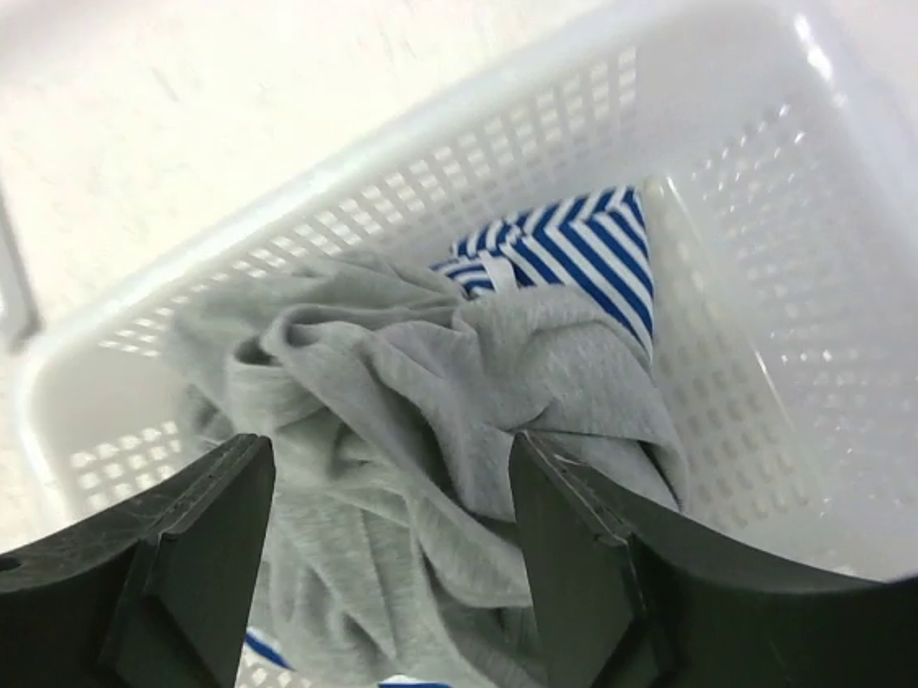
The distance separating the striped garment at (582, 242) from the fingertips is 6.7 inches.
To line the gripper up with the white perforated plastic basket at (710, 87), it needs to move 4.8 inches right.
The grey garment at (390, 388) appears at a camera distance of 7.7 inches.
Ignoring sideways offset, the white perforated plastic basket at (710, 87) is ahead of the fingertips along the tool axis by 5.8 inches.
